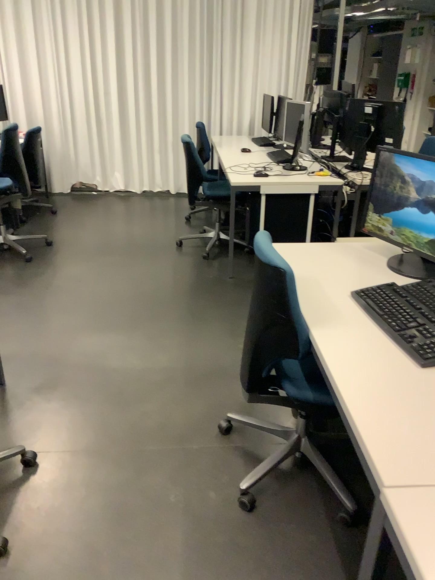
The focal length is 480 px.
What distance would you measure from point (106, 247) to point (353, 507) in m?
3.10

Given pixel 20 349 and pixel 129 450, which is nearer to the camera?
pixel 129 450

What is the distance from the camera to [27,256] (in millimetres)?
3934

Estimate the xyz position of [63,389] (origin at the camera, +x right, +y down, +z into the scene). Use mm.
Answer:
(-750, 519, 2361)

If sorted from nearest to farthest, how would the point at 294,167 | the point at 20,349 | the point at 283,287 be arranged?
the point at 283,287, the point at 20,349, the point at 294,167

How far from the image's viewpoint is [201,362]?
2.61m

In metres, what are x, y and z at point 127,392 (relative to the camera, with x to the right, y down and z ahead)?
(-0.44, 0.53, 2.36)

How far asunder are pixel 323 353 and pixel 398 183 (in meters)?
0.89

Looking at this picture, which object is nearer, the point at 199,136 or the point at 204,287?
the point at 204,287

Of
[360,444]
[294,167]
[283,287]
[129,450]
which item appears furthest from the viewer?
[294,167]

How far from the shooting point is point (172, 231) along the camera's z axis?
4.62 meters

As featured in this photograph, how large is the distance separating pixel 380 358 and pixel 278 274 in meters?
0.38

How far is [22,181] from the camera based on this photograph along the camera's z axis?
12.9 ft

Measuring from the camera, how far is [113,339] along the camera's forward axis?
110 inches

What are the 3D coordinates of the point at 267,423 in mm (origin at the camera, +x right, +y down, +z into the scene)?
(221, 609, 2096)

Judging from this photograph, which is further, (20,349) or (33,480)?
(20,349)

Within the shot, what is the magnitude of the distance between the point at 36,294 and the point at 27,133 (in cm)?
142

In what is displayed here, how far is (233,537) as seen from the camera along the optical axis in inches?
64.7

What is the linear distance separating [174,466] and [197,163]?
2.64 metres

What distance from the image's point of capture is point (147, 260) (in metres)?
3.94

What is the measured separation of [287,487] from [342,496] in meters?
0.21

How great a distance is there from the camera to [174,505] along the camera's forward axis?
1.76 meters

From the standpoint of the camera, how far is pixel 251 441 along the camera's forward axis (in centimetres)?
206
